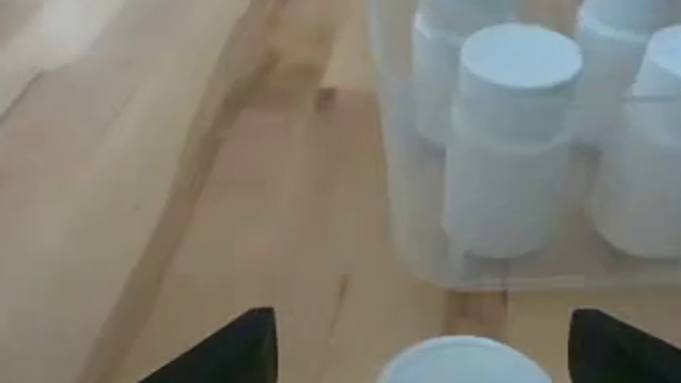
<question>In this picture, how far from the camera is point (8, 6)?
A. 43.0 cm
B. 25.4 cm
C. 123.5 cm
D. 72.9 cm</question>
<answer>A.</answer>
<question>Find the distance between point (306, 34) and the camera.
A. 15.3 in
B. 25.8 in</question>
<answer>A.</answer>
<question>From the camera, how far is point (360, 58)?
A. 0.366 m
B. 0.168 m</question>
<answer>A.</answer>
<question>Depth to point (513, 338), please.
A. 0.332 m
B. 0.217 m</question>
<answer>B.</answer>
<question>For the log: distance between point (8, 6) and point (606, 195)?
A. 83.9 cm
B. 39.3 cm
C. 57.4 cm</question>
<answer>B.</answer>
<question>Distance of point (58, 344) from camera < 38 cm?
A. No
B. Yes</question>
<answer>B.</answer>
